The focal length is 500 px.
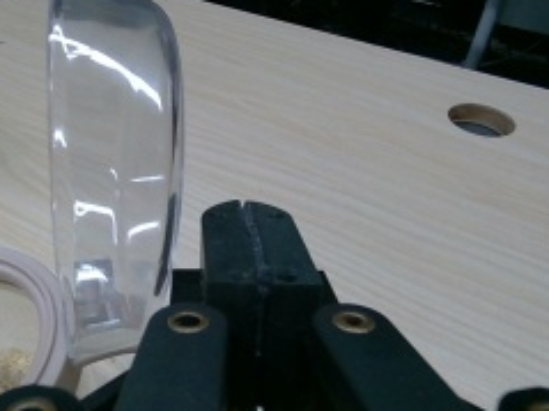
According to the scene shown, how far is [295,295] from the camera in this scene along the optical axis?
84 mm

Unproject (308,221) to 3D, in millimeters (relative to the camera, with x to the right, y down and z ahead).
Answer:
(20, 10, 318)

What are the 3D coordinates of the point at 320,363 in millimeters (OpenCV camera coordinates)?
(6, 22, 72)

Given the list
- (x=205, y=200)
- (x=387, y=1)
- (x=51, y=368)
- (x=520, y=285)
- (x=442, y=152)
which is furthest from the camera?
(x=387, y=1)

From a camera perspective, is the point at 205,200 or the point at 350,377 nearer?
the point at 350,377

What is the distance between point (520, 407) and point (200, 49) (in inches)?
18.77

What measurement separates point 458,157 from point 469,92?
0.341ft

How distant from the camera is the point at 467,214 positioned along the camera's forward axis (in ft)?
1.104

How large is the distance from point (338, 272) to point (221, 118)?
173 mm

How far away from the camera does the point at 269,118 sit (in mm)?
405

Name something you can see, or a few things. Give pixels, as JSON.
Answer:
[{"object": "lid", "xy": [111, 152]}]

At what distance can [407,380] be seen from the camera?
6.4 centimetres

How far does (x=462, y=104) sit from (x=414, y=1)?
64.43 inches

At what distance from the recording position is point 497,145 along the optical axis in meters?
0.400

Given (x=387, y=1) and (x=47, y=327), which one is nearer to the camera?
(x=47, y=327)

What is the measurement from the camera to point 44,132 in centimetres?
36.8

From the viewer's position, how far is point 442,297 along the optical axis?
11.16 inches

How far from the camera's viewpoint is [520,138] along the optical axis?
1.346ft
